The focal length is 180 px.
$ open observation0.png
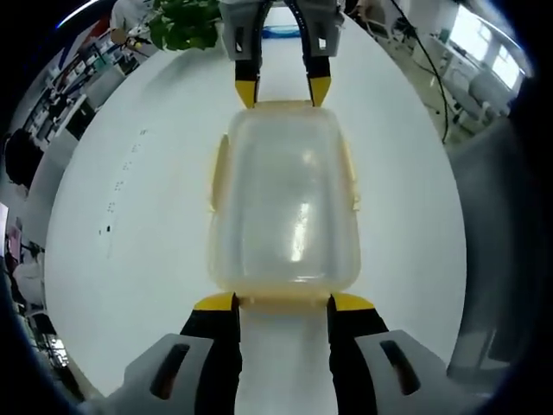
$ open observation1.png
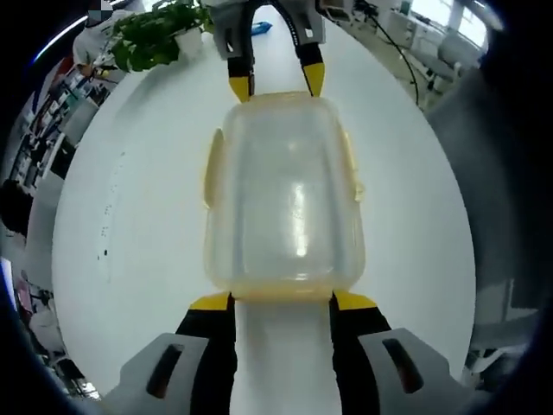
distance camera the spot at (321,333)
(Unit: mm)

148 mm

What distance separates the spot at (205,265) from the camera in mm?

181 mm

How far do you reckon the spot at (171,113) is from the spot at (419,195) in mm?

441 mm

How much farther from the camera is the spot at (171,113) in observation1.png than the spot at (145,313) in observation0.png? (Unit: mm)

119 mm

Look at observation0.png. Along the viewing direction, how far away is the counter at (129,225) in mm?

207 mm

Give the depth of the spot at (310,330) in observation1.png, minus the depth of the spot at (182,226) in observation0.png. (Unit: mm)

-53 mm

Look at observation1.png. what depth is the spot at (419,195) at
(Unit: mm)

184 mm

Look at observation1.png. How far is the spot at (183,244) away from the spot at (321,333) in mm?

180 mm

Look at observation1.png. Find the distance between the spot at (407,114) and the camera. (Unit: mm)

230 mm

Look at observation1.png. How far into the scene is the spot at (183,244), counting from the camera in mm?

191 mm

